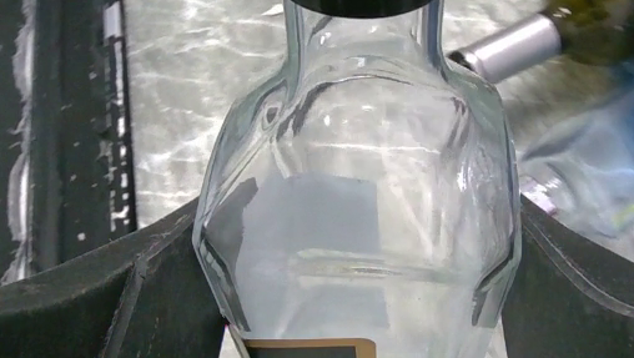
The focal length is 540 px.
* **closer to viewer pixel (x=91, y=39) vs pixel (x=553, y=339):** Pixel (x=553, y=339)
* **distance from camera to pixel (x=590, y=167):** 320 millimetres
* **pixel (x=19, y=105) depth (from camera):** 396 millimetres
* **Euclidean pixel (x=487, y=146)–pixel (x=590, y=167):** 258 millimetres
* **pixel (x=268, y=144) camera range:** 101 millimetres
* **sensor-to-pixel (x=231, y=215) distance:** 106 millimetres
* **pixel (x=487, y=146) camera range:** 102 millimetres
